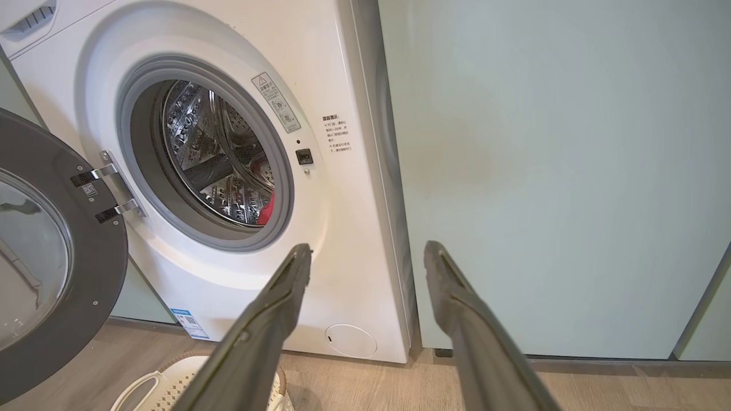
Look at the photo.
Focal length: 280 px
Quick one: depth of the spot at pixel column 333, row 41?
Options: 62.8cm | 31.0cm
31.0cm
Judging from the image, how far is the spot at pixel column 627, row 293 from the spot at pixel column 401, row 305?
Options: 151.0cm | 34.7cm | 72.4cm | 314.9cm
34.7cm
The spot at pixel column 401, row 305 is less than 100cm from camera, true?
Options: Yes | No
Yes
